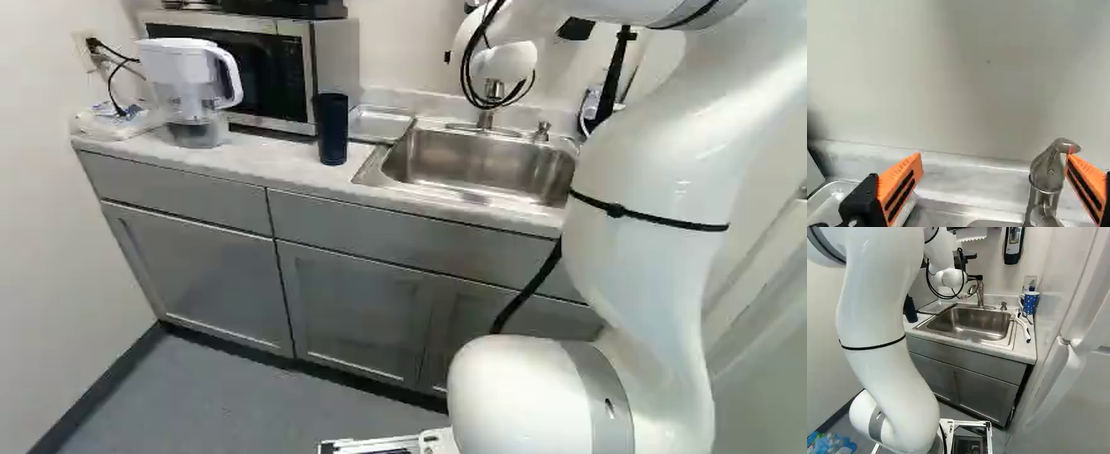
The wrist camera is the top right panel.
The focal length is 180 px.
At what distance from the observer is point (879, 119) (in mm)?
436

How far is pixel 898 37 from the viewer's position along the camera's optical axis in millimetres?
333

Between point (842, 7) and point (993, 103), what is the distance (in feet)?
0.979

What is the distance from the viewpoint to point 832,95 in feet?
1.451

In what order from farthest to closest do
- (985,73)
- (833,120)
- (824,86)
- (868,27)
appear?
(833,120), (824,86), (868,27), (985,73)

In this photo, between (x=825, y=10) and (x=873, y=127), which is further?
(x=873, y=127)

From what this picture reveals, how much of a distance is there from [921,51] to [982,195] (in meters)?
0.324

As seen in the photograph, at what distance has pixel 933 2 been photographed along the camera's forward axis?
288mm

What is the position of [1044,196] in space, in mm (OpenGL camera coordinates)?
(117, -115, -232)

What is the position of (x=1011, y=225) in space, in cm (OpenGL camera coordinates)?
(10.4, -22.1, -34.3)

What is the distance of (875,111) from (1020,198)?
0.367 metres

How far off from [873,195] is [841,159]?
444 mm

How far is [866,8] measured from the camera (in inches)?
12.85

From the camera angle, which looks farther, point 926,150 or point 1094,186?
point 926,150

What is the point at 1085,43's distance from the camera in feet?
0.791

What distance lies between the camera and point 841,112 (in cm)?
46.1

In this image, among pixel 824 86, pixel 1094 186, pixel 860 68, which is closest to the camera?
pixel 1094 186

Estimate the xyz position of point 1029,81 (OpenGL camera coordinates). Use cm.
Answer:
(11.9, 5.4, -29.3)

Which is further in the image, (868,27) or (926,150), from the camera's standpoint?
(926,150)

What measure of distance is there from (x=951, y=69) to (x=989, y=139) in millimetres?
157

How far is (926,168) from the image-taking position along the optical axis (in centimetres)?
42.8

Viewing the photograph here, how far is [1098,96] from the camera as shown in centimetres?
26.6

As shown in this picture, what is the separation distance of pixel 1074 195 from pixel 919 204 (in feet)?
1.104
